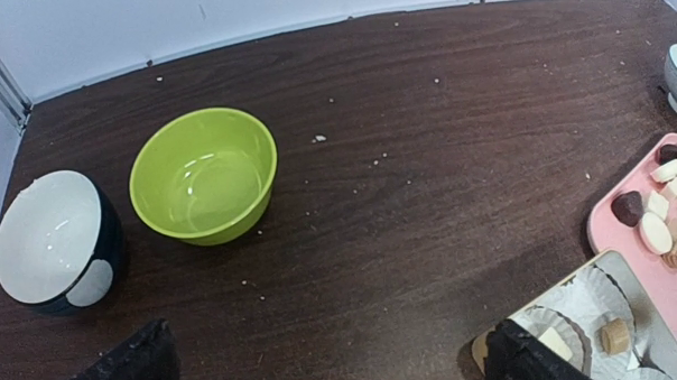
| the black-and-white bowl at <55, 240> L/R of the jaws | Left |
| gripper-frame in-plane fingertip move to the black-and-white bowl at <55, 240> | Left: 23cm; down: 9cm |
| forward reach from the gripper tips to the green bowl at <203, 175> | 20cm |
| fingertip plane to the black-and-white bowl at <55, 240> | 14cm |
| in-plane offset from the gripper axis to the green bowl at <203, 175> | Left: 11cm; down: 6cm |
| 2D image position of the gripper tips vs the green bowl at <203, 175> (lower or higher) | Lower |
